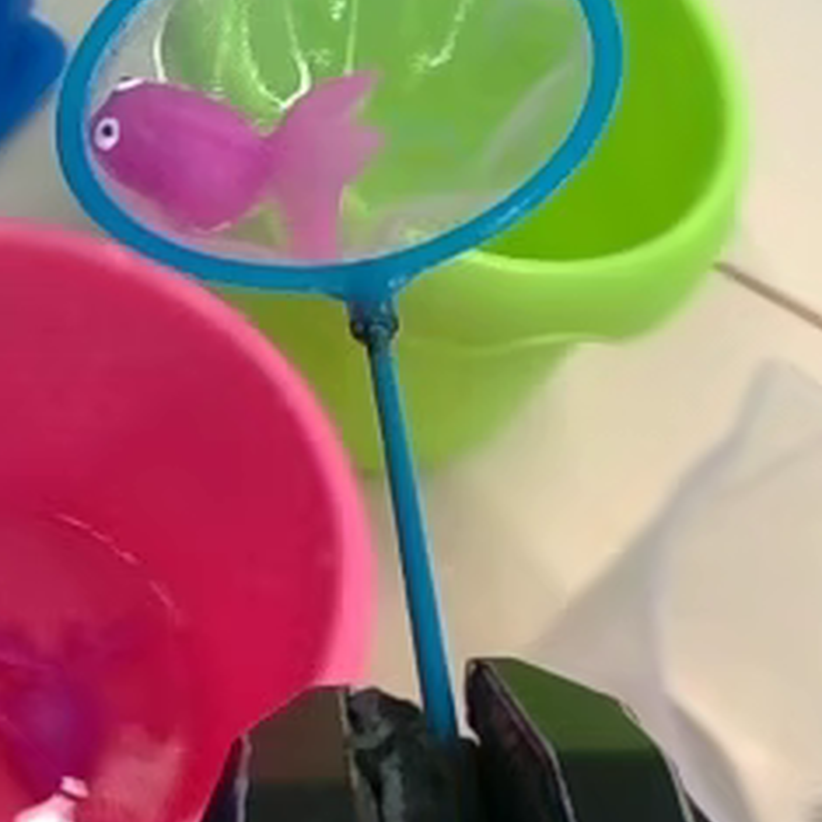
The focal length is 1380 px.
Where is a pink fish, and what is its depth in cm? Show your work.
Position in the image: (176, 145)
Opposite edges: (114, 176), (366, 165)
Size in the image = √((366 − 114)² + (176 − 165)²) = 252 px
Actual size ≈ 3.4 cm
Distance = focal length × actual size ÷ size in the image = 1380 × 3.4 ÷ 252 = 18.6 cm
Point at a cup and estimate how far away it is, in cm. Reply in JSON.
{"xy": [5, 424], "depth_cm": 23.4}
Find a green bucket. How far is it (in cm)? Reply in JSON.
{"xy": [508, 327], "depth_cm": 22.4}
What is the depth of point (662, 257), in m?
0.230
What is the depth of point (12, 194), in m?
0.296
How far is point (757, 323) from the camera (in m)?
0.346
